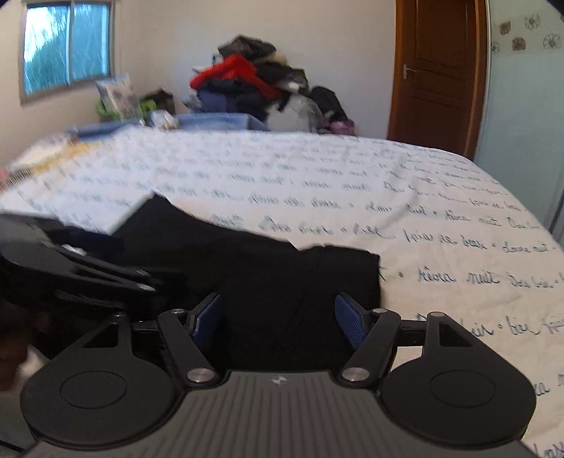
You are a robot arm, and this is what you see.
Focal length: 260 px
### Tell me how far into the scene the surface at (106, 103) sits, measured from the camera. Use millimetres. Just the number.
1922

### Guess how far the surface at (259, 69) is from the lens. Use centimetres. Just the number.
178.4

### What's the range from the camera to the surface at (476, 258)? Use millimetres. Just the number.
246

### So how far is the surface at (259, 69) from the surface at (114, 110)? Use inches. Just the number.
56.1

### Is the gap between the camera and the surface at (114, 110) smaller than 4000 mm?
yes

